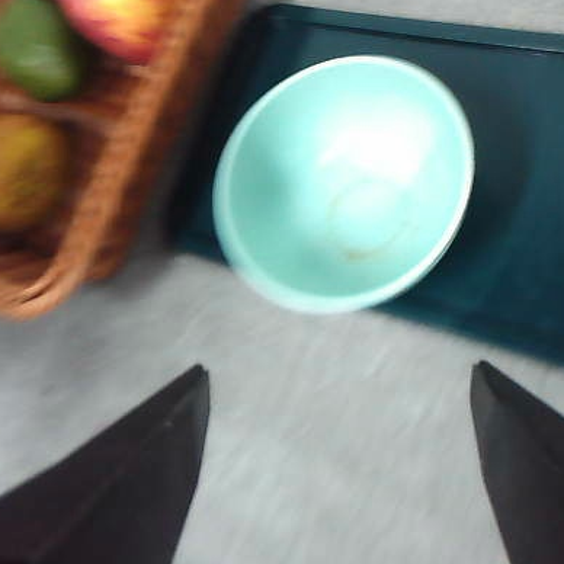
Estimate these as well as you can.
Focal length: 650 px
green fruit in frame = yes
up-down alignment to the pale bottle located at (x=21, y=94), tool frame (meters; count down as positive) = no pale bottle visible
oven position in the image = not in view
